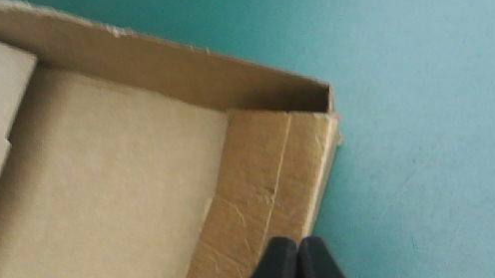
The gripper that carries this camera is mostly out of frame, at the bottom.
Q: How far must the arm move sideways so the gripper is aligned with the box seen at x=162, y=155 in millimetres? No need to be exact.
A: Left by 95 mm
